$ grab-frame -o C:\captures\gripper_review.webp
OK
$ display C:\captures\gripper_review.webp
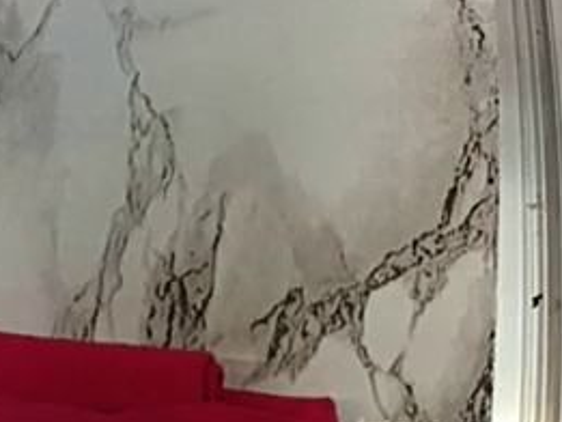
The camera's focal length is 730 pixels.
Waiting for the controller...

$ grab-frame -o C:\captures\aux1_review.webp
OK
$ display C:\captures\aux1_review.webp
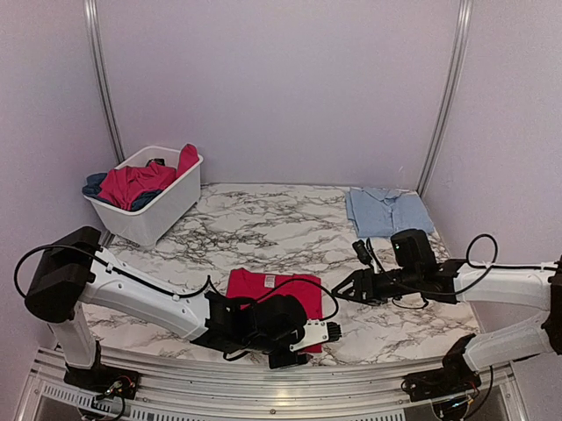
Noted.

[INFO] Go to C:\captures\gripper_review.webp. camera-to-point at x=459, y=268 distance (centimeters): 14.4
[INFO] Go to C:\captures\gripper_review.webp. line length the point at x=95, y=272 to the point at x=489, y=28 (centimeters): 10.6
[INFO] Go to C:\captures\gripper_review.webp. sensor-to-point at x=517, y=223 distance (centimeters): 14.4
